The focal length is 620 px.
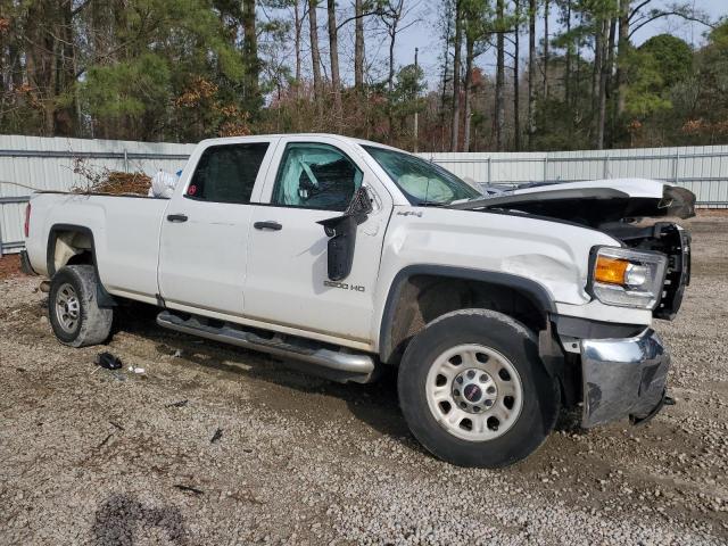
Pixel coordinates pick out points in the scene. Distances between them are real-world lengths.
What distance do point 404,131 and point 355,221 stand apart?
24.6m

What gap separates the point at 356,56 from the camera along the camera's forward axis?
24672 mm

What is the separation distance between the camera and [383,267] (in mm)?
3754

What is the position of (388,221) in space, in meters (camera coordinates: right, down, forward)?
(0.15, -0.32, 3.81)

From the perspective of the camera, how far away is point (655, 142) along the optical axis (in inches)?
1292

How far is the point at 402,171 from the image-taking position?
4.34 metres

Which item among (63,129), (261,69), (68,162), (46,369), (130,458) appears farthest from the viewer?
(261,69)

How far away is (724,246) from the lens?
1312 centimetres

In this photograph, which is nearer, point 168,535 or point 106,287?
point 168,535

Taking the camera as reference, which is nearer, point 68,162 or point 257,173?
point 257,173

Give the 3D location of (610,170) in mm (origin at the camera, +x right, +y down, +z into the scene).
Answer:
(9135, -3818, 22812)

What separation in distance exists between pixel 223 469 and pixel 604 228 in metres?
2.78

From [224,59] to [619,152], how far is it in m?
14.3

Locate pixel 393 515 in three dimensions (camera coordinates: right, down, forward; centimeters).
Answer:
(15, 123, 311)

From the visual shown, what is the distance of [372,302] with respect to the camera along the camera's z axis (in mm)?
3812

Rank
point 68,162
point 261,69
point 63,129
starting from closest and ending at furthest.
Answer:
point 68,162 → point 63,129 → point 261,69

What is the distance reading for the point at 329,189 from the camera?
4289mm

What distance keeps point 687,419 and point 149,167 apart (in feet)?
45.4

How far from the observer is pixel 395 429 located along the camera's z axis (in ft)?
13.6

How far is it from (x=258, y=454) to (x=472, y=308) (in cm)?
158

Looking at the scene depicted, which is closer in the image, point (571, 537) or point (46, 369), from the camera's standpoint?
point (571, 537)

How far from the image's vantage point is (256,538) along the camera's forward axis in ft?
9.59

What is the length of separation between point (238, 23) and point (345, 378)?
76.2ft
